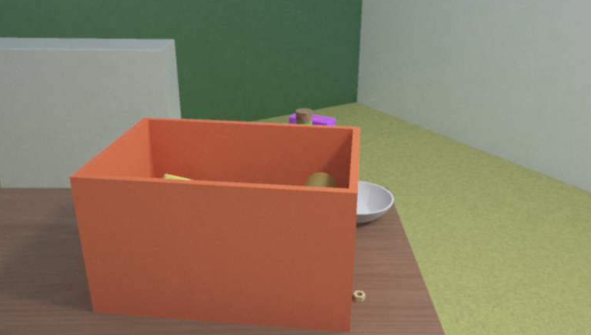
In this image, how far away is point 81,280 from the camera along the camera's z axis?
0.873 m

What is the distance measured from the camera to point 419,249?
2620 millimetres

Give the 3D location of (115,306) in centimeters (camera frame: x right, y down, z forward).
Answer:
(-26.4, 20.4, 79.0)

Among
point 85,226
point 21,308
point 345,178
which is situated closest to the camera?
point 85,226

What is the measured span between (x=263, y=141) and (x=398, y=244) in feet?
1.021

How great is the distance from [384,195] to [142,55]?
1304 millimetres

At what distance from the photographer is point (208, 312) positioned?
0.773 metres

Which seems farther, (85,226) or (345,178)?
(345,178)

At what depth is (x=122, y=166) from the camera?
84.5 cm

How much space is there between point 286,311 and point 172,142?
0.375 metres

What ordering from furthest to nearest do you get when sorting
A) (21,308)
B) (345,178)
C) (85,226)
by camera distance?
(345,178)
(21,308)
(85,226)

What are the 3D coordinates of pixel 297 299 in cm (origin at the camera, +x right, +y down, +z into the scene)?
(0.2, 18.5, 74.6)

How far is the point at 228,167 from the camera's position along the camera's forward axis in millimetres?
956

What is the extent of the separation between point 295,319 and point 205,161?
341mm

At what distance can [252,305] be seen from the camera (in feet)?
2.491

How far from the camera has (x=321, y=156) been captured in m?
0.926

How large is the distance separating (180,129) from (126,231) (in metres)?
0.256

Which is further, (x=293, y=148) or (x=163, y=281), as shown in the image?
(x=293, y=148)

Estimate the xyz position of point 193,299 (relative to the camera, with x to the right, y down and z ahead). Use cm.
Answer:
(-14.6, 18.9, 76.7)

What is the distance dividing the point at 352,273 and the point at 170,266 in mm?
253

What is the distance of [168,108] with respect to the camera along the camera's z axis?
2.129 meters

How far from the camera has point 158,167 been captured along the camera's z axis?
97.2 cm
